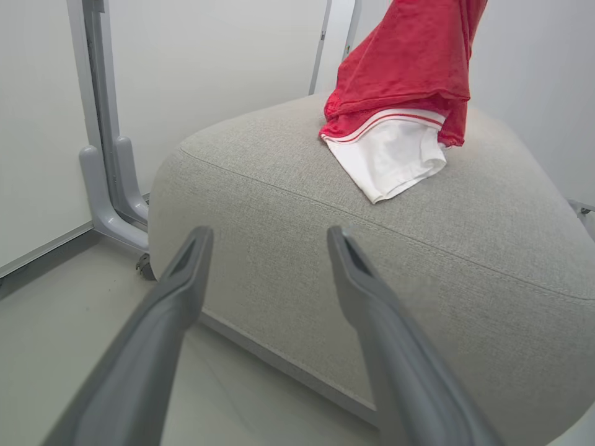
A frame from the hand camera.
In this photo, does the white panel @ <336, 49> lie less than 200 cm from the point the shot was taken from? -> Yes.
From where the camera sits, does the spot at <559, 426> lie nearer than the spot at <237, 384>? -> Yes.
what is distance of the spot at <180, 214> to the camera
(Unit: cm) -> 37.9 cm.
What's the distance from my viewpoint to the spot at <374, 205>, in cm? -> 31.1 cm.
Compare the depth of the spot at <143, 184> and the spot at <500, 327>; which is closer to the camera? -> The spot at <500, 327>.
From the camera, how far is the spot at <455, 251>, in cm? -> 28.4 cm.
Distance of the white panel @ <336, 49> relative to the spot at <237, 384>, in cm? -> 139.6 cm.
